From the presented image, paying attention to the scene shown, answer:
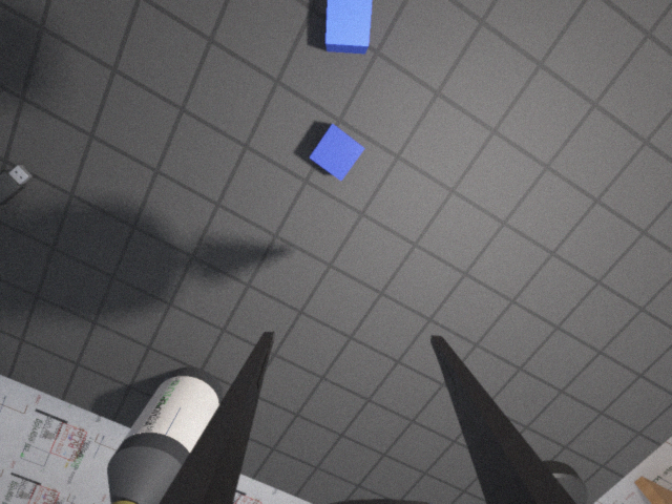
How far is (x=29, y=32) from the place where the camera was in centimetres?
28.5

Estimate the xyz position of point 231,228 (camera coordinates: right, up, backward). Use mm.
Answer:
(-98, 22, -339)

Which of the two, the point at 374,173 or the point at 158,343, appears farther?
the point at 158,343

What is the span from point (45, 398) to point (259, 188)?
5.293 ft

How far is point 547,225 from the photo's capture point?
33.7cm

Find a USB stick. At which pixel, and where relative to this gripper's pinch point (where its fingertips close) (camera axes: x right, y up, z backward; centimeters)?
[13, 183], offset (-29.0, 10.2, -13.8)

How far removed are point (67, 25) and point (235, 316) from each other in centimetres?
28.0

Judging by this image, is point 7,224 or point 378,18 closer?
point 378,18

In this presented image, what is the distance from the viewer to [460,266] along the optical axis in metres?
0.351

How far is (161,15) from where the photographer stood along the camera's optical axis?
11.08 inches

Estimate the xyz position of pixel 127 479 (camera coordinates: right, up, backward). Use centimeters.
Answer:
(-16.2, -17.7, -28.2)

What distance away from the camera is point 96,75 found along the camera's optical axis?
0.970 feet

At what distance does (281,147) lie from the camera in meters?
0.314

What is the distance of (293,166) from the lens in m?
0.320

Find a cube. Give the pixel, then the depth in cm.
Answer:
(337,152), 28.5 cm

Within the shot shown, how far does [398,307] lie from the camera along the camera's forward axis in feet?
1.200

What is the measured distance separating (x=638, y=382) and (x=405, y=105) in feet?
1.287

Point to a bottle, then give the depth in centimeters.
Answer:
(163, 437), 30.7 centimeters

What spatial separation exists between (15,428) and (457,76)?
1.978m

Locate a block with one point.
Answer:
[348, 25]

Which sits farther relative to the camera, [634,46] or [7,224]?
[7,224]
